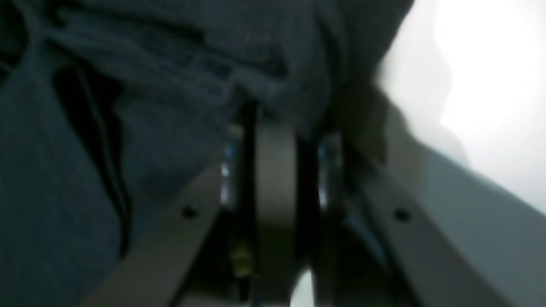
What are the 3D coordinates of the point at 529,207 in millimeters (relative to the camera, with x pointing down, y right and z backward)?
(11, 54, -96)

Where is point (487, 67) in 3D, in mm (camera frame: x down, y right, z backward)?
(-18, 45, -98)

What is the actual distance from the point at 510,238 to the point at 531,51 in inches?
1.55

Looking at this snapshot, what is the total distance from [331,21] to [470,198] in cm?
5.0

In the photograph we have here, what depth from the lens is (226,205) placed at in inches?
3.50

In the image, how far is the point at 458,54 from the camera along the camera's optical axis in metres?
0.101

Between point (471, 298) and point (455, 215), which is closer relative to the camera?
point (471, 298)

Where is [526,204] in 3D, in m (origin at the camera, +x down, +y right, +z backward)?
(0.011, 0.053, -0.096)

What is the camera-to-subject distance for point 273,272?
0.094m

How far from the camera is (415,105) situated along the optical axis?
0.357 ft

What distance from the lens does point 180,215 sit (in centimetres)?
8.6

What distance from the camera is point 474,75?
100 mm

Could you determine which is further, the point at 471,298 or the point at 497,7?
the point at 497,7

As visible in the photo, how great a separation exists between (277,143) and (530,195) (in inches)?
2.11

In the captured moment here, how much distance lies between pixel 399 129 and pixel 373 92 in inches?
0.43

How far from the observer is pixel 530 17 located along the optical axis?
9.1 cm

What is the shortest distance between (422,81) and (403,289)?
0.183 ft

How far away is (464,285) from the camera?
6.6 centimetres

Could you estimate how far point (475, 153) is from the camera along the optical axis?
0.332 ft
